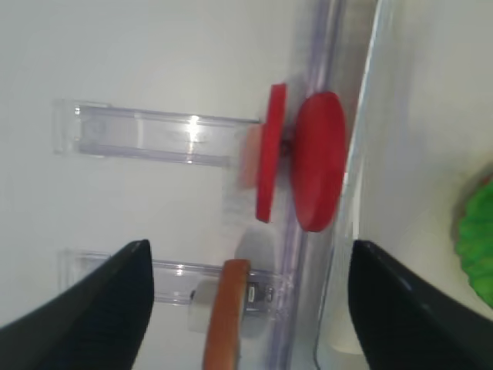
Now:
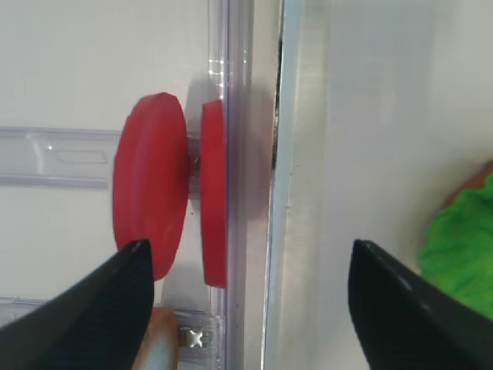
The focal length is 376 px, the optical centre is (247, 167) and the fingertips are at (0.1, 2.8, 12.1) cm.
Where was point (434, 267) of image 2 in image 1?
[469, 234]
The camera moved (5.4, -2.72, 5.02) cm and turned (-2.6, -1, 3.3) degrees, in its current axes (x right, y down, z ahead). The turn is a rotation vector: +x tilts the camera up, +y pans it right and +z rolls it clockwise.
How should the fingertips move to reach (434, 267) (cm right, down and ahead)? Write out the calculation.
Match in image 1: (469, 234)
Lens distortion: small
Corrected for the turn = (469, 234) rotated by (2.6, 1, -3.3) degrees = (480, 204)
Parallax in y = 204 - 267 = -63 px
Pixels from centre = 204 - 167 = 37 px
Depth = (focal length · move down - pixels from centre · move ahead) / parallax = (376 · (-2.72) - 37 · 5.02) / (-63) = (-1022.72 - 185.74) / (-63) = -1208.46 / (-63) = 19.2 cm
Right of the camera ≈ 9.4 cm
Down from the camera ≈ 5.0 cm
From the fingertips = (right, down, depth) - fingertips = (9.4, 5.0, 19.2) - (0.1, 2.8, 12.1) = (9.3, 2.2, 7.1) cm
Between the fingers? no
